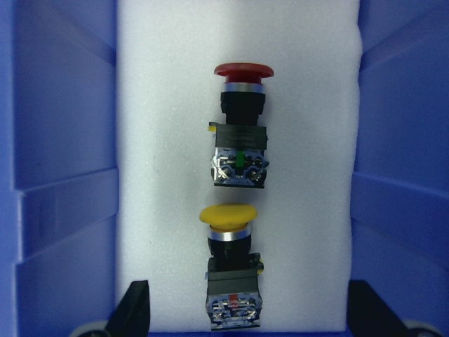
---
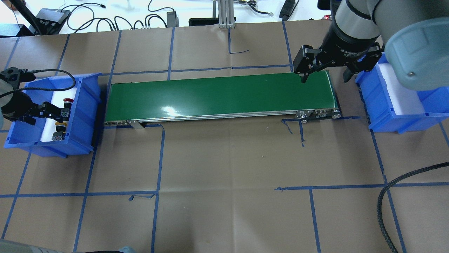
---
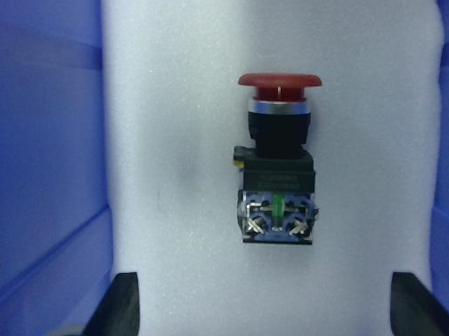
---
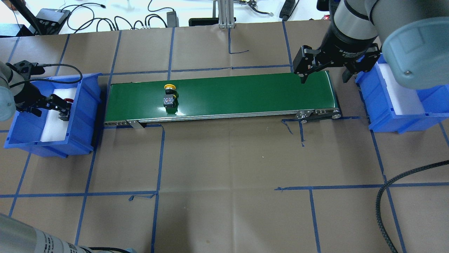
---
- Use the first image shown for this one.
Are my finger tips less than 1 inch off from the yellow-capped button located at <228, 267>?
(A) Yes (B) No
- (B)
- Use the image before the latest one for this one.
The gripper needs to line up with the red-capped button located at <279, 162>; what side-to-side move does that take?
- 0.3 inches right
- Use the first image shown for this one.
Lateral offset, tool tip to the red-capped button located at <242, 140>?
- 0.1 inches left
